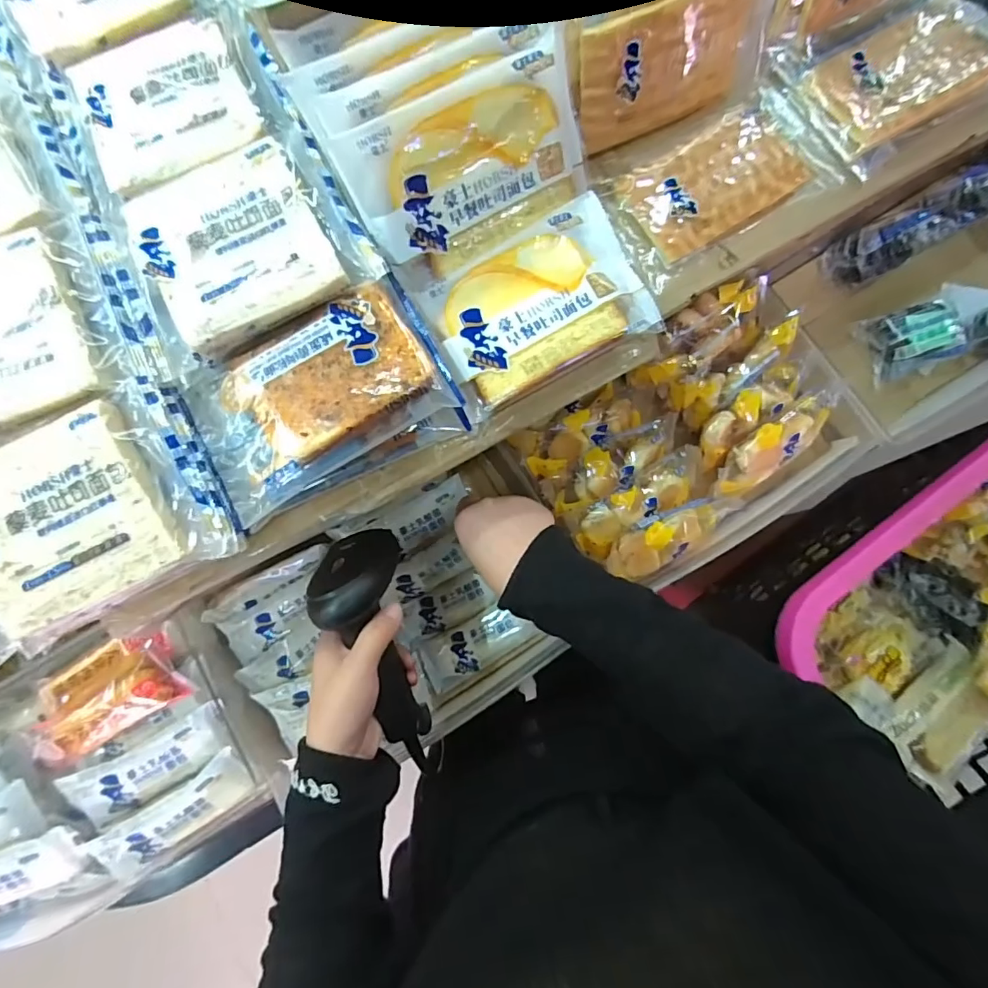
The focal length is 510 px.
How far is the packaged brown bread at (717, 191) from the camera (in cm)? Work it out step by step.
Endpoints: (617, 232), (800, 119)
Physical span: about 15.3 cm
Span in the image = sqrt((800 - 617)^2 + (232 - 119)^2) = 215 px
Depth = focal length * physical span / span in the image = 510 * 15.3 / 215 = 36.3 cm
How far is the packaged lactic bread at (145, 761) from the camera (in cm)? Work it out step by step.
Endpoints: (71, 805), (224, 725)
Physical span: about 13.7 cm
Span in the image = sqrt((224 - 71)^2 + (805 - 725)^2) = 173 px
Depth = focal length * physical span / span in the image = 510 * 13.7 / 173 = 40.4 cm
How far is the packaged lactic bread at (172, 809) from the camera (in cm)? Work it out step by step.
Endpoints: (101, 866), (245, 766)
Physical span: about 13.7 cm
Span in the image = sqrt((245 - 101)^2 + (866 - 766)^2) = 175 px
Depth = focal length * physical span / span in the image = 510 * 13.7 / 175 = 39.9 cm
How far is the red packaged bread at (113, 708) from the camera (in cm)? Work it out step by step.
Endpoints: (32, 742), (173, 654)
Physical span: about 12.7 cm
Span in the image = sqrt((173 - 32)^2 + (742 - 654)^2) = 166 px
Depth = focal length * physical span / span in the image = 510 * 12.7 / 166 = 39.0 cm
